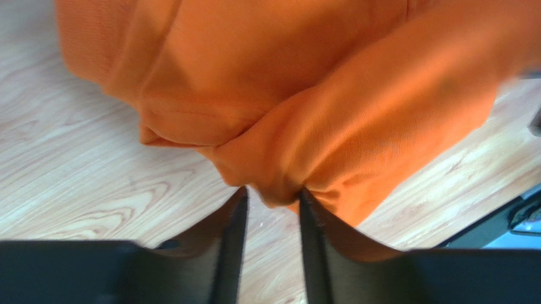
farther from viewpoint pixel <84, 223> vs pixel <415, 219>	Pixel <415, 219>
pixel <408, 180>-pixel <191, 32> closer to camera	Pixel <191, 32>
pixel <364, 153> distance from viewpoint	140 mm
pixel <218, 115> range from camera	136 mm
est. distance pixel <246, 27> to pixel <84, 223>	155 mm
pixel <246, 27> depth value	129 mm
